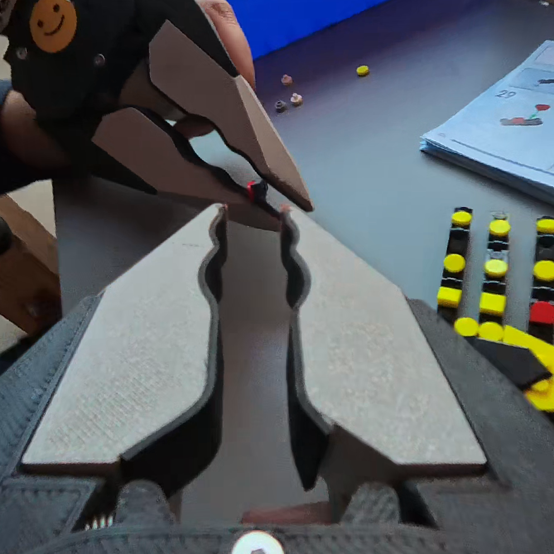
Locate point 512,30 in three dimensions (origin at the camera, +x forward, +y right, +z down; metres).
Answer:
(0.296, 0.155, -0.164)

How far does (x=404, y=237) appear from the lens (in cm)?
22.6

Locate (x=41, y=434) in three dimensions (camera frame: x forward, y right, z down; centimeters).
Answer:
(6.7, -3.6, 2.3)

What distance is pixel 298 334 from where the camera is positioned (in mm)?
87

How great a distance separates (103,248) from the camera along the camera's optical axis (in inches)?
11.54

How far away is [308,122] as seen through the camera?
1.006 feet

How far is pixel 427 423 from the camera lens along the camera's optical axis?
7.2 centimetres

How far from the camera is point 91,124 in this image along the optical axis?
201 millimetres

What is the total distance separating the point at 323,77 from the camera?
0.333 m

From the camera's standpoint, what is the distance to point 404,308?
0.094 m

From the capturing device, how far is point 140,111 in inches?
7.65

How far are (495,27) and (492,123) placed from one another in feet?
0.358

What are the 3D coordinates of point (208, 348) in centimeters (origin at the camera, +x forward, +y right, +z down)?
(8.2, -1.3, 1.3)
